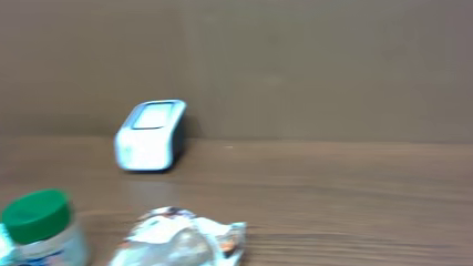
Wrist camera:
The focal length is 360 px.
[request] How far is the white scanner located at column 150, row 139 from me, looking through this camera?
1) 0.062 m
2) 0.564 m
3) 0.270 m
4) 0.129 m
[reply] 2
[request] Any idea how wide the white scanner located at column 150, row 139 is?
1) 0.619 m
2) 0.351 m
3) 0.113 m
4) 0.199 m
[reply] 3
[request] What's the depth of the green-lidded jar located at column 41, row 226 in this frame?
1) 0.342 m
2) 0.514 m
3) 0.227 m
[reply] 1
